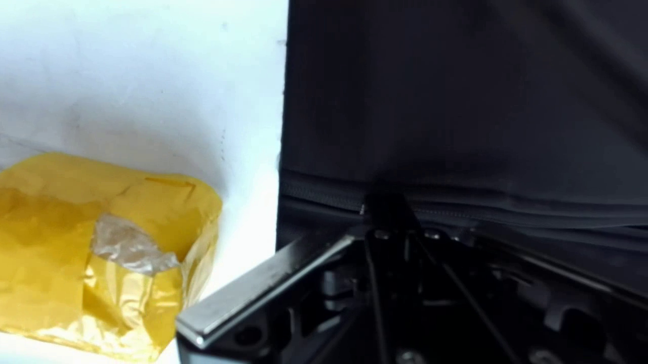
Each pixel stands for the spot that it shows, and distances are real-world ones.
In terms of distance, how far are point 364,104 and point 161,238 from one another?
0.324 feet

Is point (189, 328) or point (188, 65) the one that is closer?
point (189, 328)

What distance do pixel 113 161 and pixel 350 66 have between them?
0.122 meters

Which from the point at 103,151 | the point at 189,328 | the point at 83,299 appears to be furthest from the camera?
the point at 103,151

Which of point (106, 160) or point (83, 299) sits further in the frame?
point (106, 160)

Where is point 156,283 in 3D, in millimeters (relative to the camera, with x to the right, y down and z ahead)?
(-60, 36, 130)

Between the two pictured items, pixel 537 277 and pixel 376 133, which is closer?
pixel 537 277

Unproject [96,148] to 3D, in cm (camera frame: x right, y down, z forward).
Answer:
(-11.1, -1.6, 17.9)

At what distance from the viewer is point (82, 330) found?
0.432ft

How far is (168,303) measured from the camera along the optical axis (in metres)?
0.136

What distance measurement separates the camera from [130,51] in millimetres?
163

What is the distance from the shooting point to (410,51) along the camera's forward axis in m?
0.156

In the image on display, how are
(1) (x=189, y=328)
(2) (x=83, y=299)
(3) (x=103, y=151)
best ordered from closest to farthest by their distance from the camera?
(1) (x=189, y=328), (2) (x=83, y=299), (3) (x=103, y=151)

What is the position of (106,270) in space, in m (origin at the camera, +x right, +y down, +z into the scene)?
(-0.075, 0.030, 0.126)

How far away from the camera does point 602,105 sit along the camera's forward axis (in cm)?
15.8

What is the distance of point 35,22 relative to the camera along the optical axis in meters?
0.163

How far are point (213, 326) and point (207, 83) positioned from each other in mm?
113

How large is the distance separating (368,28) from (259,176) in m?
0.082

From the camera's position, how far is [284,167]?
17.6 cm

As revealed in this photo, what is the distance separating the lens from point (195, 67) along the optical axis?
0.163 metres

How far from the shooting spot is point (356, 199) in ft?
0.585

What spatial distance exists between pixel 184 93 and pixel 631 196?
20.8 centimetres
